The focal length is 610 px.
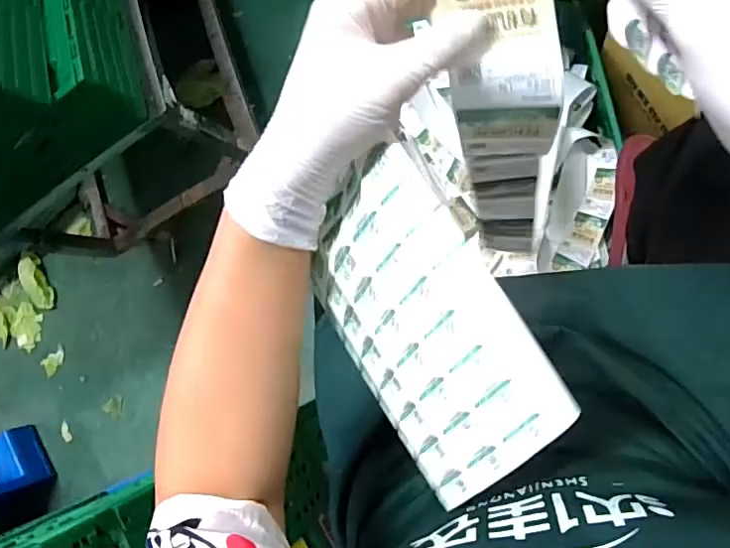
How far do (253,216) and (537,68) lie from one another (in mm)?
156

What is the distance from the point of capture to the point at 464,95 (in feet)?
0.964

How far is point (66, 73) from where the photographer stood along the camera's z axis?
606 millimetres

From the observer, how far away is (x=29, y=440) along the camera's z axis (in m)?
1.375

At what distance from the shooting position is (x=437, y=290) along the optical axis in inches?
11.30

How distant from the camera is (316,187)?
295mm

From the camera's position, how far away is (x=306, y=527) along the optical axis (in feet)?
2.369

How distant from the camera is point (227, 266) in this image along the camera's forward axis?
0.312m

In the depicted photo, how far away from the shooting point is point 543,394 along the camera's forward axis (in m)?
0.269

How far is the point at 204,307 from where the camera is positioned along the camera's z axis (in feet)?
1.052

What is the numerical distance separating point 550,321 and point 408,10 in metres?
0.321

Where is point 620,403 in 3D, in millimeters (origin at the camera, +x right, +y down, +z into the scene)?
(213, 108, 474)

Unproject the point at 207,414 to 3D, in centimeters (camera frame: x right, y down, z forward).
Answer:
(-8.8, 7.5, 32.3)

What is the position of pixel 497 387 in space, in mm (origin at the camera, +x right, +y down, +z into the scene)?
(61, 53, 275)
